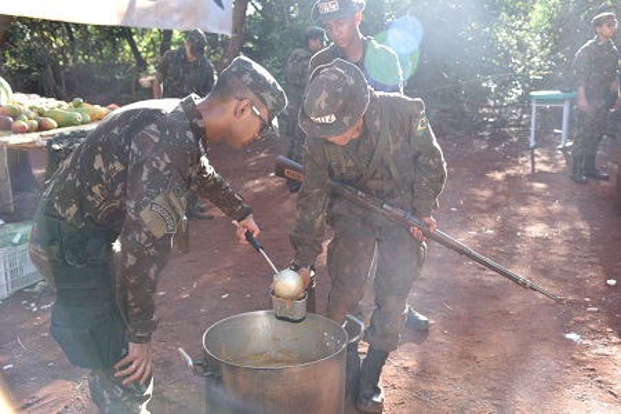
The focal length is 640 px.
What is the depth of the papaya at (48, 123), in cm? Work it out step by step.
Endpoints: (38, 123), (57, 123)
Actual size ≈ 19.9 cm
Apparent size = 57 − 38 = 19 px
Distance from the camera = focal length × actual size ÷ apparent size = 640 × 19.9 ÷ 19 = 670.3 cm
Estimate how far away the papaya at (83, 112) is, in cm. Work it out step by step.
Endpoints: (68, 109), (99, 118)
Actual size ≈ 36.9 cm
Apparent size = √((99 − 68)² + (118 − 109)²) = 32 px
Distance from the camera = focal length × actual size ÷ apparent size = 640 × 36.9 ÷ 32 = 738.0 cm
